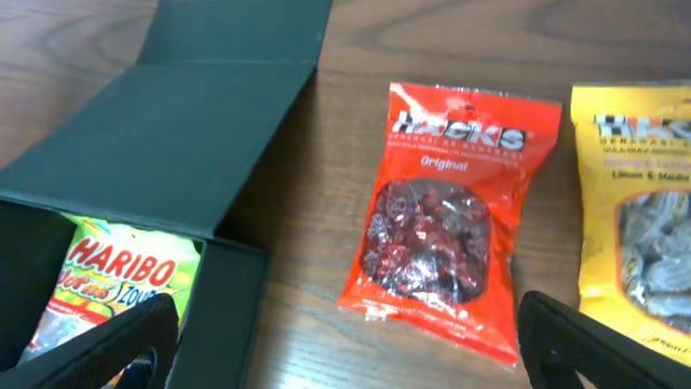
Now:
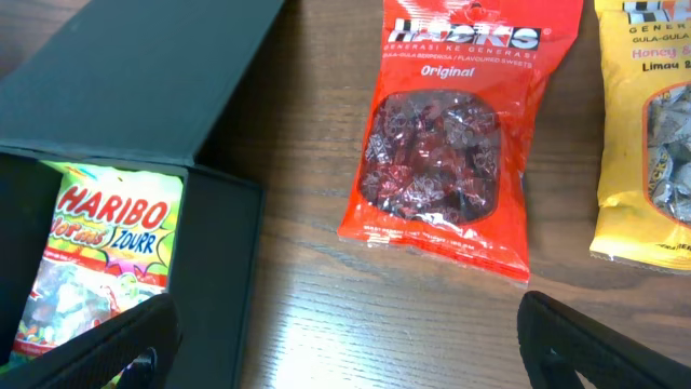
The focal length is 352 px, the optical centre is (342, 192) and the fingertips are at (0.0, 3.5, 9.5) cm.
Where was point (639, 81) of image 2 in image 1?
[610, 186]
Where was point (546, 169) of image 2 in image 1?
[533, 255]
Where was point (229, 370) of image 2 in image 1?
out of view
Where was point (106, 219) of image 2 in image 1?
[114, 274]
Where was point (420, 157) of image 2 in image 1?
[417, 239]
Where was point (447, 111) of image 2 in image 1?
[443, 200]
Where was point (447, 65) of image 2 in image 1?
[444, 158]
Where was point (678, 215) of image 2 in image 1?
[650, 310]
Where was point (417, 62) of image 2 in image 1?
[417, 152]
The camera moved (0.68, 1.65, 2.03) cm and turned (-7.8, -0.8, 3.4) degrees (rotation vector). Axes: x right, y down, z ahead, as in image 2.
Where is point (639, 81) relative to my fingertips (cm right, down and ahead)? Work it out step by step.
Same point in image 1: (610, 186)
Lens distortion: small
Without the rotation = (610, 186) rotated by (7.8, 0.8, -3.4) degrees = (620, 121)
Shift in y = 121 - 81 = 40 px
Pixels from centre = 121 - 192 = -71 px
Depth = (focal length · move down - pixels from centre · move ahead) / shift = (352 · 1.65 - (-71) · 2.03) / 40 = (580.8 - (-144.13)) / 40 = 724.93 / 40 = 18.1 cm
Right of the camera ≈ 15.5 cm
Down from the camera ≈ -5.8 cm
From the fingertips = (right, down, depth) - fingertips = (15.5, -5.8, 18.1) - (0.0, 3.5, 9.5) = (15.5, -9.3, 8.6) cm
Between the fingers? no
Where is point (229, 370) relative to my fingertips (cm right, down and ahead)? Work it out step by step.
Same point in image 1: out of view, so can't triangulate
Estimated depth ≈ 23.4 cm
Right of the camera = (x - centre x) · depth / focal length = (229 - 342) · 23.4 / 352 = -7.5 cm
Down from the camera = (y - centre y) · depth / focal length = (370 - 192) · 23.4 / 352 = 11.8 cm
From the fingertips = (right, down, depth) - fingertips = (-7.5, 11.8, 23.4) - (0.0, 3.5, 9.5) = (-7.5, 8.3, 13.9) cm
Between the fingers? no
